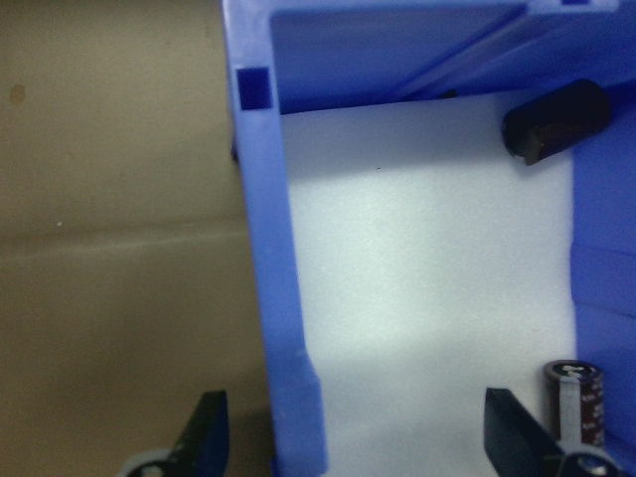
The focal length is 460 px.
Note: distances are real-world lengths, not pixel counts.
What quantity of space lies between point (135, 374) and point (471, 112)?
232 mm

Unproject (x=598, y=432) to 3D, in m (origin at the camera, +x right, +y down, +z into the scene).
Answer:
(0.155, 0.109, 0.256)

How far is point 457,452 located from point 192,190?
0.21 m

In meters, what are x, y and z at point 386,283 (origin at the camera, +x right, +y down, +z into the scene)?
(0.035, 0.025, 0.249)

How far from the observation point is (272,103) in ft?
0.41

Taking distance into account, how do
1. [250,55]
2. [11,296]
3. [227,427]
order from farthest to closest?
[11,296] → [227,427] → [250,55]

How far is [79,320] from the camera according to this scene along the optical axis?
24.3 cm

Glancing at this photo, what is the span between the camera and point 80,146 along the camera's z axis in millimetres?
237

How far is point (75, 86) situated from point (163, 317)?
0.421 ft

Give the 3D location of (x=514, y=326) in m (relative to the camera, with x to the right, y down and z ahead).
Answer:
(0.112, 0.052, 0.268)

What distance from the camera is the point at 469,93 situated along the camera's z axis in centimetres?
24.8

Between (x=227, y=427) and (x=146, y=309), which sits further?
(x=146, y=309)

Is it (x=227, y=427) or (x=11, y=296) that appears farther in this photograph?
(x=11, y=296)

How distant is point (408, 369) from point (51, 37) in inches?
10.08

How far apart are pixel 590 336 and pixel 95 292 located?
10.97 inches

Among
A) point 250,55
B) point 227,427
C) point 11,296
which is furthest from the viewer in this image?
point 11,296

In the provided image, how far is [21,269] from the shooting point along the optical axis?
0.24 meters

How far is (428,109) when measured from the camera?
24.4cm

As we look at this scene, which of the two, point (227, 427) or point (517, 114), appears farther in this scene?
point (517, 114)

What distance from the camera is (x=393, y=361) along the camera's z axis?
10.03 inches

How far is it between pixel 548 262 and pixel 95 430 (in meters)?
0.27

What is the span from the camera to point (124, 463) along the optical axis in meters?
0.25

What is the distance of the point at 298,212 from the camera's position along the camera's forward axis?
0.768 ft
